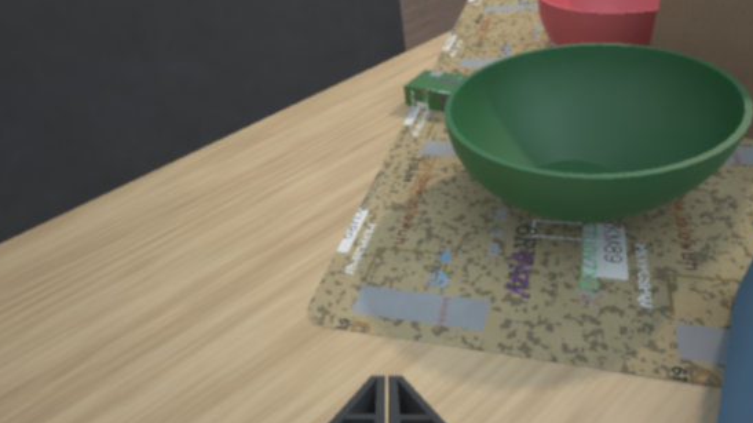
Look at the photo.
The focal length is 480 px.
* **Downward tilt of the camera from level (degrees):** 37°
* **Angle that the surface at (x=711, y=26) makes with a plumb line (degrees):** 0°
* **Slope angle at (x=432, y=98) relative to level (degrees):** 89°
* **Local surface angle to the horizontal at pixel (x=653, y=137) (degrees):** 44°
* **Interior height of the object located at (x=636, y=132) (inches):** 2.3 in
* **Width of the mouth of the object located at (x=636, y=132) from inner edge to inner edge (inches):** 5.7 in
